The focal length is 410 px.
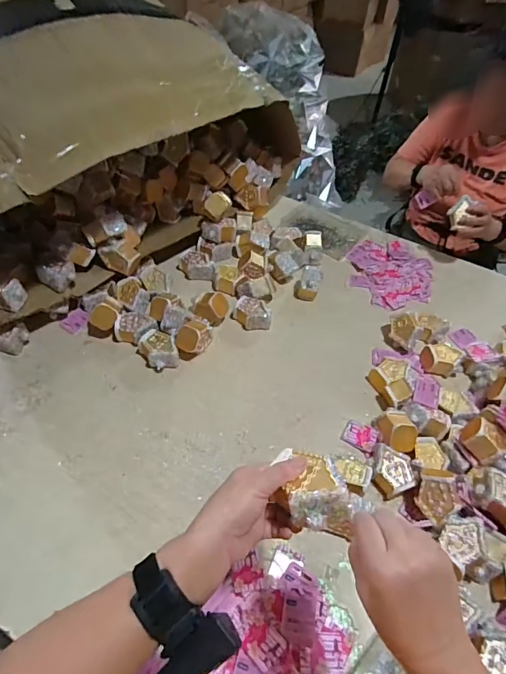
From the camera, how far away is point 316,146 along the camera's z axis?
6.811 ft

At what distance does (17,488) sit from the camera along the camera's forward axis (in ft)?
2.20

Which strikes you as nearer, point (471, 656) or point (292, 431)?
point (471, 656)

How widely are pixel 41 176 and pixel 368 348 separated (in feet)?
2.34

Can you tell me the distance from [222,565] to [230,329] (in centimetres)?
59.3

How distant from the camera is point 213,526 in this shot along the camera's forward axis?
1.185ft

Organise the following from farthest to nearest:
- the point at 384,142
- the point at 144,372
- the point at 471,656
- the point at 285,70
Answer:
the point at 384,142, the point at 285,70, the point at 144,372, the point at 471,656

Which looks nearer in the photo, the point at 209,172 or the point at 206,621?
the point at 206,621

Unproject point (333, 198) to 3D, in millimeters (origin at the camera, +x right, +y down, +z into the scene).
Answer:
(441, -764, 2222)

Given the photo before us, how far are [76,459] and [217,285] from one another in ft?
1.62

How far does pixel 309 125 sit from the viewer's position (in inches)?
79.00

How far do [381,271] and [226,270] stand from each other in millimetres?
411

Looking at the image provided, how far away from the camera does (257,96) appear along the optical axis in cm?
87.8

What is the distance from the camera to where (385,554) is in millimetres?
312

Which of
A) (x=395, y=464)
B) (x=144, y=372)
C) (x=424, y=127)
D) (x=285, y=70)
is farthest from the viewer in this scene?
(x=285, y=70)

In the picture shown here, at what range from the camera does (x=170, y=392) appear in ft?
2.64

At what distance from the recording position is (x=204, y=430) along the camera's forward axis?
2.475 feet

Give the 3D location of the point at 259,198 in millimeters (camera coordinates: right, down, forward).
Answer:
(17, -377, 1101)

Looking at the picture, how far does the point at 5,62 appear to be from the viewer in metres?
0.69

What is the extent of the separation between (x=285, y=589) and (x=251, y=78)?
1.00m

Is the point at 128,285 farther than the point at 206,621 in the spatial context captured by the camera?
Yes

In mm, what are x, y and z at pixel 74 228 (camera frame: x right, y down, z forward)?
(-370, -223, 844)

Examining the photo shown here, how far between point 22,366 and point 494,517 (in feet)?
2.90
